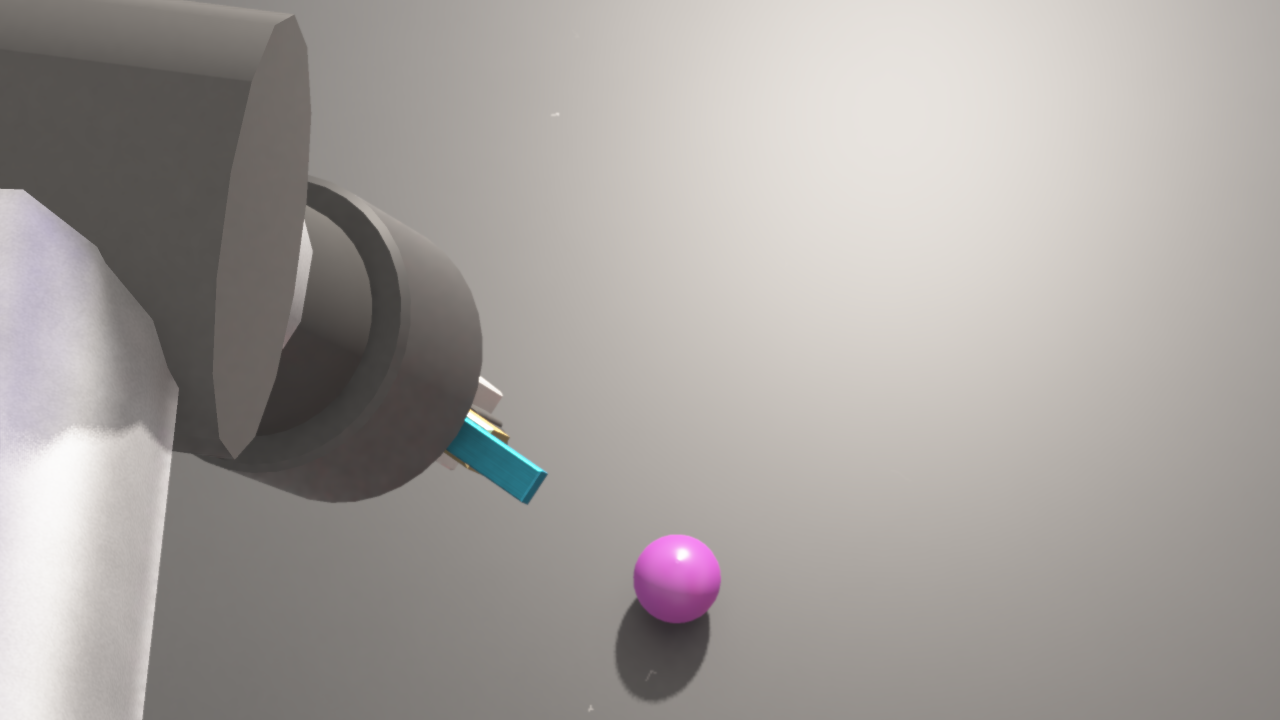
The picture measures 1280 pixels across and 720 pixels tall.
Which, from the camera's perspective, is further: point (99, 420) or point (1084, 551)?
point (1084, 551)

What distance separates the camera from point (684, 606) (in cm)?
106.5

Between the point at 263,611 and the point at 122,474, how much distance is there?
422 millimetres

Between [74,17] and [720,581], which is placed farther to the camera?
[720,581]

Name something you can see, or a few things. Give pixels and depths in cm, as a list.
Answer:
- ball [677,578]: 106.2 cm

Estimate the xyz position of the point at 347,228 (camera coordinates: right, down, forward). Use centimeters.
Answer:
(-7.6, -3.4, 86.1)

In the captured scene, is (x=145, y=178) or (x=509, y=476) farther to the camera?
(x=509, y=476)

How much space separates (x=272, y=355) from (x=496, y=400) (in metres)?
0.194

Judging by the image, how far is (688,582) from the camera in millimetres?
1062

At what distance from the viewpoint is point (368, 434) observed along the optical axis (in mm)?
858

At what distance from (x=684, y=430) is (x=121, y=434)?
1.504ft

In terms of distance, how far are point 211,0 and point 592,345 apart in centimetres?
19.5

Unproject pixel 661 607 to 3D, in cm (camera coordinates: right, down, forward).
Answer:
(0.7, 7.9, 106.6)

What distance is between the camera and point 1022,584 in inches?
42.96

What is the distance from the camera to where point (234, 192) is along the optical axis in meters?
0.700

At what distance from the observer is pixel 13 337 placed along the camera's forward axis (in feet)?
2.198

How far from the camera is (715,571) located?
1.070 metres

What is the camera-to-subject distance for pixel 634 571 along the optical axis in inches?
42.28
